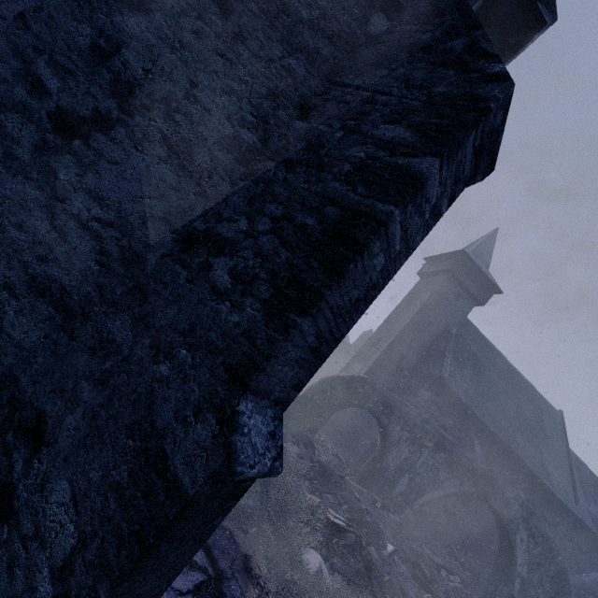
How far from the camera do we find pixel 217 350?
1812mm

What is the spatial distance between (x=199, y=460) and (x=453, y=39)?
3.42 m

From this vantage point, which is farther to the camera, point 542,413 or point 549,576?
point 542,413

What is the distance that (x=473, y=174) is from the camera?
236 cm

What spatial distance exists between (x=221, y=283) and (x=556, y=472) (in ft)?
90.8

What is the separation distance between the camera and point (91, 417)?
6.11ft

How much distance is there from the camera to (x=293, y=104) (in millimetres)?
2648

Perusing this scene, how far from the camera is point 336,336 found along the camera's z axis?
2.13m

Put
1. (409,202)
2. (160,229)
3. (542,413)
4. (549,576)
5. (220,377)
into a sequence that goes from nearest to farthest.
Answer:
(220,377) < (409,202) < (160,229) < (549,576) < (542,413)

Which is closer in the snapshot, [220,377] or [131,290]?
[220,377]

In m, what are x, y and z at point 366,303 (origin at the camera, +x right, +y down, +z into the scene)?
(0.50, 0.03, 2.21)

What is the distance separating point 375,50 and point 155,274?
269 cm

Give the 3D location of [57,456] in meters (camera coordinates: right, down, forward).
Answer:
(-1.46, 0.95, 1.81)

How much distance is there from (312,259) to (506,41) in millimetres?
3961

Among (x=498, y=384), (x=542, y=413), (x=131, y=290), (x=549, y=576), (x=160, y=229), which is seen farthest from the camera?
(x=542, y=413)

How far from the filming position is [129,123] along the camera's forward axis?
2424 millimetres

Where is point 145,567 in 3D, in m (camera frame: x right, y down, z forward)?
(-0.78, 1.36, 1.51)

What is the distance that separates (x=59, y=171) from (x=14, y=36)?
107 cm

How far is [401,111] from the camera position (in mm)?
2201

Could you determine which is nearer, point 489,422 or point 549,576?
point 549,576

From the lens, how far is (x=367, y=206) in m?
1.92

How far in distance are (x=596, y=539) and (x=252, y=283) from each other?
1235 inches

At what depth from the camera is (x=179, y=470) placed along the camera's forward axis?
1.55m
